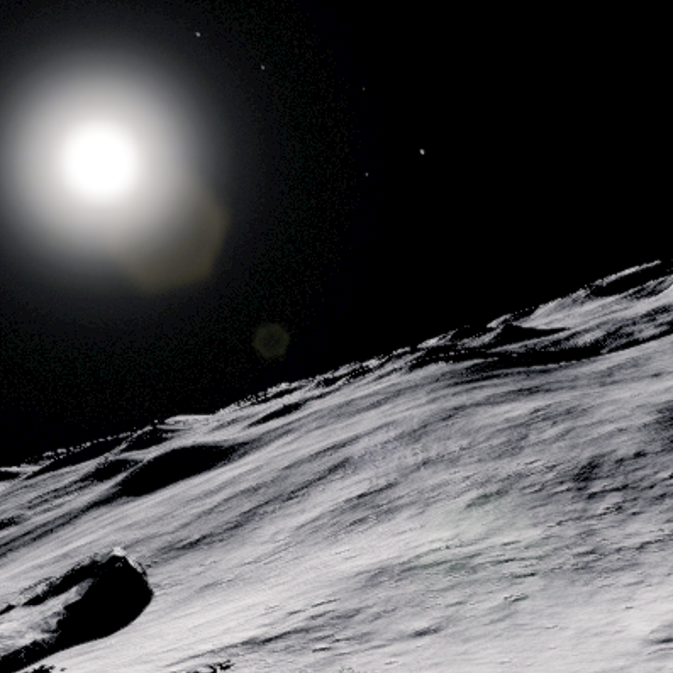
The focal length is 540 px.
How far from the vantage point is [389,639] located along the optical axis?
65.1 ft

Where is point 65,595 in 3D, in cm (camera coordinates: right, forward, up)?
(-2306, 4315, -2236)

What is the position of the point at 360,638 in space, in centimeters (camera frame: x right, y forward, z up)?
(94, 2065, -1228)

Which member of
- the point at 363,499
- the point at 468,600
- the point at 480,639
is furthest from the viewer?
the point at 363,499

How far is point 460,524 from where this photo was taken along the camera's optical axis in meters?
36.1

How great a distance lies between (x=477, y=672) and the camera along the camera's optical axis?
15432mm

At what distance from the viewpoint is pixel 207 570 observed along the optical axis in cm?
5096

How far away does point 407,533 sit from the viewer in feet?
125

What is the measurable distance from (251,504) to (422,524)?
4060 centimetres

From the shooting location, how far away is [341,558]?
118 feet

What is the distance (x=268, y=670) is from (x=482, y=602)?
30.0ft

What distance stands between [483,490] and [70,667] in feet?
103

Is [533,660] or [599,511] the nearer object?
[533,660]

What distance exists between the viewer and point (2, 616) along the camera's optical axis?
45.0m

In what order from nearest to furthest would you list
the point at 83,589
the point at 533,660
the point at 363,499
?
the point at 533,660 < the point at 83,589 < the point at 363,499

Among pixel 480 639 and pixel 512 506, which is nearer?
pixel 480 639

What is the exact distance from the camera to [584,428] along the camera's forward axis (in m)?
53.5

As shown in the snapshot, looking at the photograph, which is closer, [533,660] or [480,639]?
[533,660]

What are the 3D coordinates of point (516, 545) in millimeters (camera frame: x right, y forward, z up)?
(9796, 28990, -11676)

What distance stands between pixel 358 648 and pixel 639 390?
5791 centimetres

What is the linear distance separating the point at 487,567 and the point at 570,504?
11785mm

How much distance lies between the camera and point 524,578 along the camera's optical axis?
23.5m

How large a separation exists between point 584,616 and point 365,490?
4115 cm
